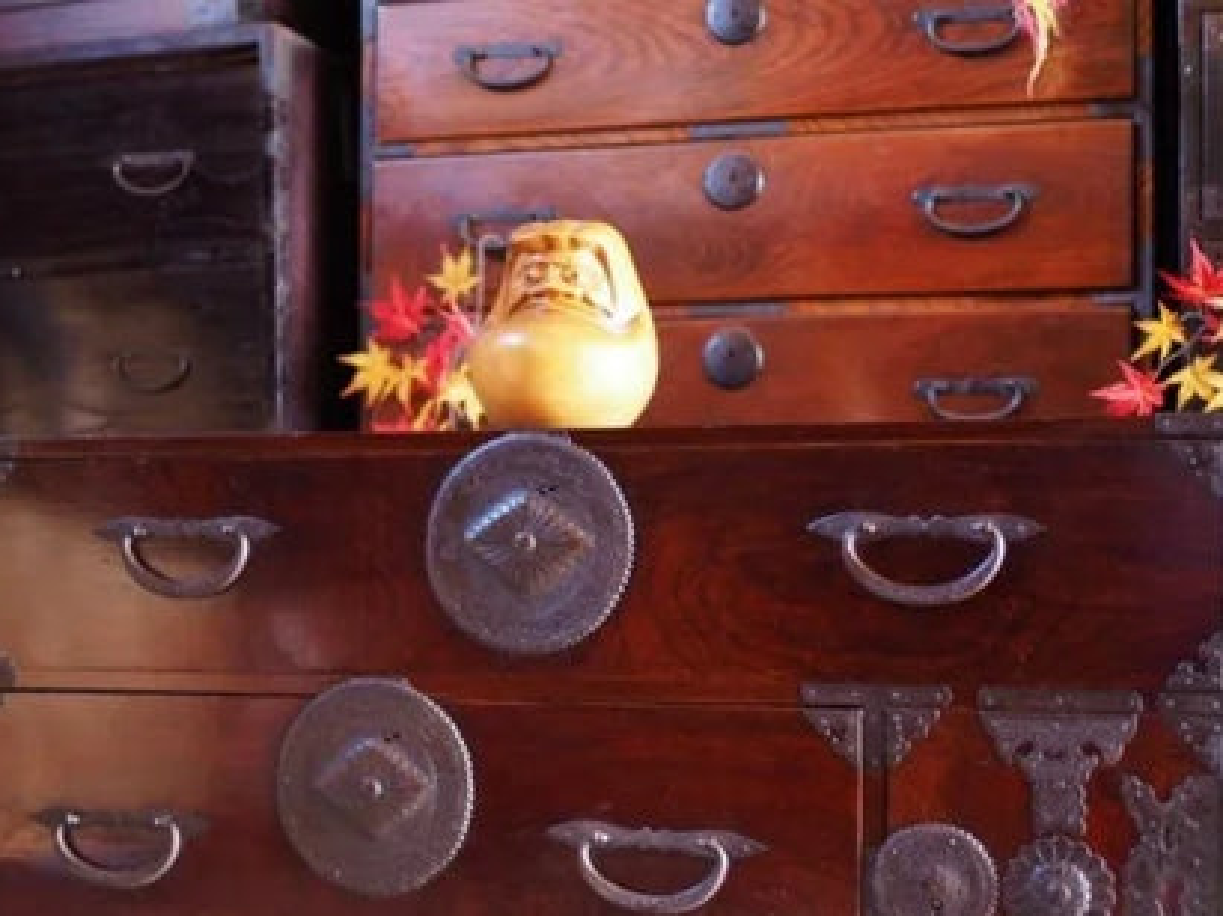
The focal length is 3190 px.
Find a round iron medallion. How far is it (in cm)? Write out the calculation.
Location: (528, 542)
Opposite edges: (525, 652), (531, 432)
Apparent size = sqrt((531 - 525)**2 + (652 - 432)**2) = 220 px
Real size ~ 18.0 cm
Distance from the camera = focal length * real size / apparent size = 3190 * 18.0 / 220 = 261.0 cm
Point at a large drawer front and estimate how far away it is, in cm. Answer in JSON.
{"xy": [682, 587], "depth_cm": 257.0}
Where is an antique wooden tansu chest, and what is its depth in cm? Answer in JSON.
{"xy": [632, 765], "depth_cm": 258.2}
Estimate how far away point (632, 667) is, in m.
2.582
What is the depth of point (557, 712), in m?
2.600
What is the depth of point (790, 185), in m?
3.027
